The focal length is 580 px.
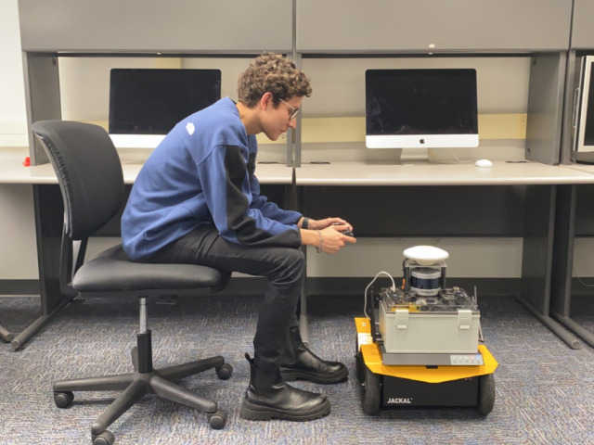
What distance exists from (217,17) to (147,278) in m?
1.28

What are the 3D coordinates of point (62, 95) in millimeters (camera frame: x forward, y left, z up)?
(2688, 1087, 592)

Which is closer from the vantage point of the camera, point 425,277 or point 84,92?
point 425,277

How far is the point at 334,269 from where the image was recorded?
283 centimetres

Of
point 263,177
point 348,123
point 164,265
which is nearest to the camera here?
point 164,265

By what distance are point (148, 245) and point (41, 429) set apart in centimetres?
60

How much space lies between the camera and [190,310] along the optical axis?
103 inches

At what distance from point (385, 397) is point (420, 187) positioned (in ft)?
4.11

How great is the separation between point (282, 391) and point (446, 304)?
1.78 ft

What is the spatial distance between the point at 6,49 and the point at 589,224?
276cm

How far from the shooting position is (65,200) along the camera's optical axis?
5.07 ft

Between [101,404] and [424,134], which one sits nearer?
[101,404]

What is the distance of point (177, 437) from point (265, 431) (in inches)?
9.5

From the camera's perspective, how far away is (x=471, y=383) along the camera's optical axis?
1.66 m

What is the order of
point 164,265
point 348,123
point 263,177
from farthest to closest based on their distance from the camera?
point 348,123
point 263,177
point 164,265

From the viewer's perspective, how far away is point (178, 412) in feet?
5.63

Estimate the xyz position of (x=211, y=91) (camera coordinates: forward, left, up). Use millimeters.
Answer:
(2494, 369, 565)

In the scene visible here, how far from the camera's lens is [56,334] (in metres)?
2.34

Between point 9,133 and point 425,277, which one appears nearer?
point 425,277

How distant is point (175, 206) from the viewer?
5.20 feet

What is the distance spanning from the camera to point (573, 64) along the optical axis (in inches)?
94.1

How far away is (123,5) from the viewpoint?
233 centimetres

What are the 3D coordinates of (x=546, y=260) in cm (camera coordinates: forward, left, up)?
(248, -107, -16)
